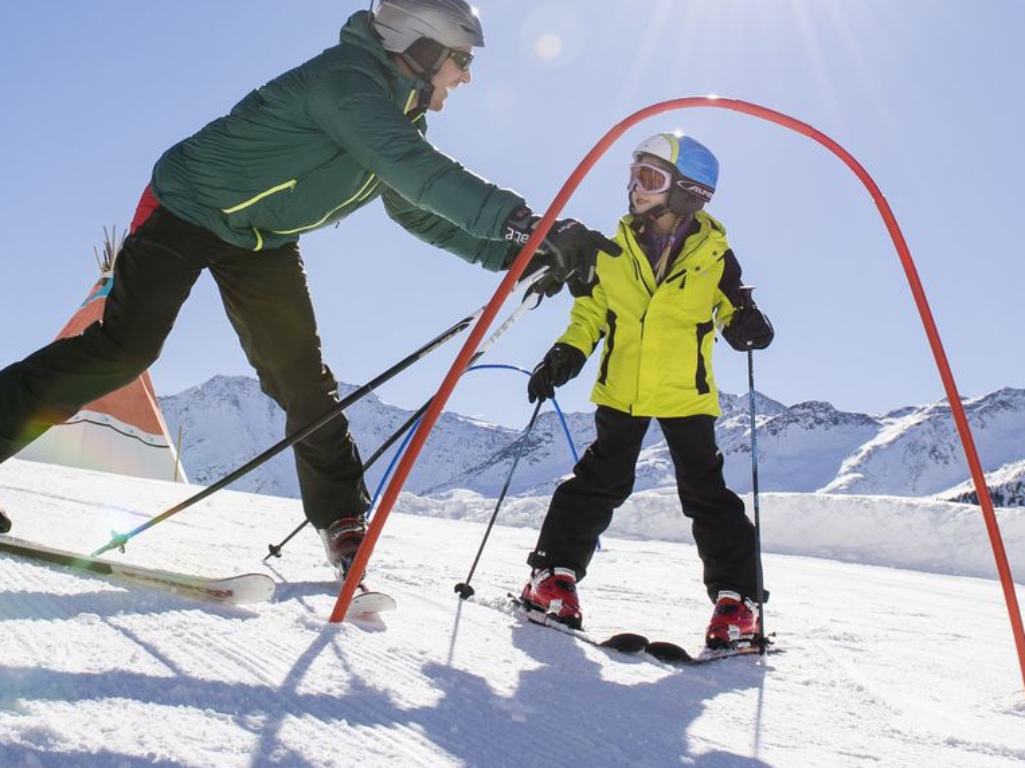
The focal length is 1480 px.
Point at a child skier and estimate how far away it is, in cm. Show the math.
Position in the image: (654, 383)
Endpoints: (676, 133), (705, 642)
Apparent span = sqrt((705 - 676)^2 + (642 - 133)^2) = 510 px
Actual span: about 139.6 cm
Depth = focal length * actual span / apparent span = 1480 * 139.6 / 510 = 405.1 cm
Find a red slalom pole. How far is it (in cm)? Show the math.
Position in the image: (531, 250)
Endpoints: (469, 332), (953, 377)
Apparent span = sqrt((953 - 469)^2 + (377 - 332)^2) = 486 px
Actual span: about 105.5 cm
Depth = focal length * actual span / apparent span = 1480 * 105.5 / 486 = 321.3 cm
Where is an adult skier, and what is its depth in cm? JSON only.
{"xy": [258, 253], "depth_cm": 377.6}
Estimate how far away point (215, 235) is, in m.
3.73
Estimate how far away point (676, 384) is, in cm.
401.0
